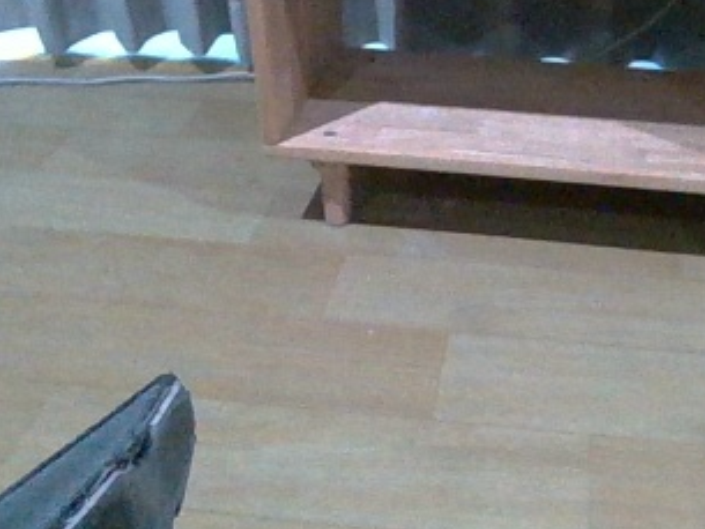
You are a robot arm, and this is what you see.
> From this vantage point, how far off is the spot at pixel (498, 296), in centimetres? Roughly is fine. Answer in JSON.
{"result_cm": 99}
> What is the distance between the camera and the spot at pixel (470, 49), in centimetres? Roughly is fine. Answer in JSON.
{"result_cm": 117}
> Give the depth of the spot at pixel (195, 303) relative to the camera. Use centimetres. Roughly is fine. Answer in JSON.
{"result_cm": 102}
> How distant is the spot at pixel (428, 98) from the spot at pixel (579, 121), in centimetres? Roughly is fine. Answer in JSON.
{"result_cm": 18}
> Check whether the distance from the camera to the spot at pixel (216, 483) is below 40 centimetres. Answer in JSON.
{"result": false}
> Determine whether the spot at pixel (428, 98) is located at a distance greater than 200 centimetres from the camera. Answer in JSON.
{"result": false}
